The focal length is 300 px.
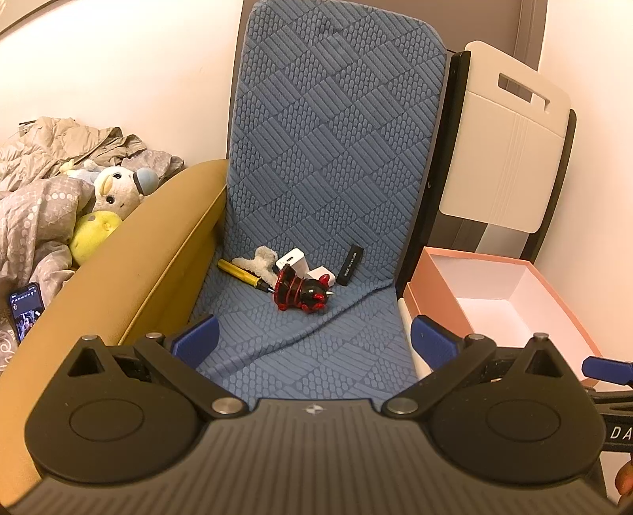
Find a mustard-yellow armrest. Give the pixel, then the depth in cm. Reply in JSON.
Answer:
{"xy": [130, 277], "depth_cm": 31.3}

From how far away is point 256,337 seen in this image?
468mm

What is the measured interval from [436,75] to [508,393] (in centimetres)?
57.0

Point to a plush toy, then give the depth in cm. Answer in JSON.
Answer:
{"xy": [114, 189], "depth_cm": 58.3}

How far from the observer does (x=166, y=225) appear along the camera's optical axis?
410 millimetres

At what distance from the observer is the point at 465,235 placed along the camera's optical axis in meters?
1.073

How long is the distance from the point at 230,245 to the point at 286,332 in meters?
0.233

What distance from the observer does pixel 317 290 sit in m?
0.530

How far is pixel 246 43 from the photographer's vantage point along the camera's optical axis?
436 mm

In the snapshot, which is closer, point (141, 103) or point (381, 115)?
point (381, 115)

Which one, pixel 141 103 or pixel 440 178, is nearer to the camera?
pixel 440 178

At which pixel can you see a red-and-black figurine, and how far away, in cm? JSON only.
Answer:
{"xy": [302, 292], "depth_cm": 53.0}

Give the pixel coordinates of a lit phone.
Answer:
[25,311]

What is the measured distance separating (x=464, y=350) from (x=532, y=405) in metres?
0.034

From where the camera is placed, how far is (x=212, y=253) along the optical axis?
579 millimetres

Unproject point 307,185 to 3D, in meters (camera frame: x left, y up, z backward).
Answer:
(0.021, 0.124, -0.564)

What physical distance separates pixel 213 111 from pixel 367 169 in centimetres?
63.5

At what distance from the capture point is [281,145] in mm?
528

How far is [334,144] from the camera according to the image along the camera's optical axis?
529mm

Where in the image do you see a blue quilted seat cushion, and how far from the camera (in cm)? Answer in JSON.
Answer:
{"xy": [317, 198], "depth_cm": 57.6}

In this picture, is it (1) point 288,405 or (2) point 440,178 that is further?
(2) point 440,178

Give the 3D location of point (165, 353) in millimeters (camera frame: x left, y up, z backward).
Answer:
(48, -33, -81)

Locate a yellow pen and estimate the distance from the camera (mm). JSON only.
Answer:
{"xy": [242, 273], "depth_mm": 576}
